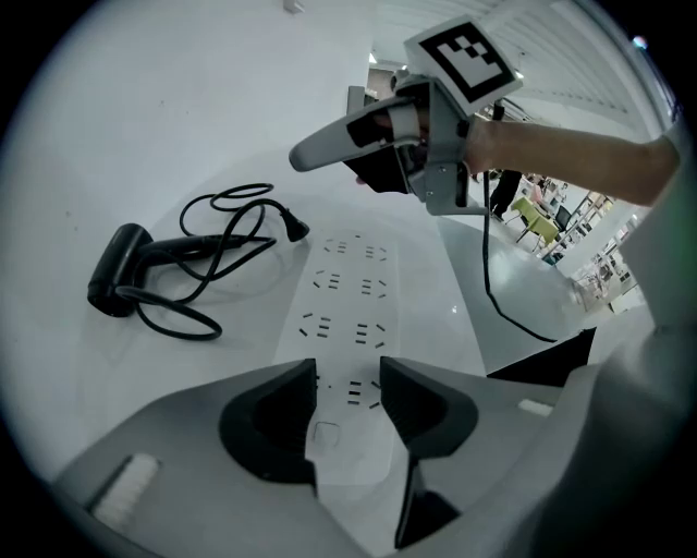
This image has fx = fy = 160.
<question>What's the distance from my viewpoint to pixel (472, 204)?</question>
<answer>Around 13 centimeters</answer>
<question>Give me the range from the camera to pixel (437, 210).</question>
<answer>Around 14 centimeters</answer>
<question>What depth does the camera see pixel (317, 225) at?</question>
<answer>Around 23 centimeters</answer>
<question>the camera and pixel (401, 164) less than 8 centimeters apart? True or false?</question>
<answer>False</answer>
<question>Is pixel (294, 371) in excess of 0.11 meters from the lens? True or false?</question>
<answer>False</answer>
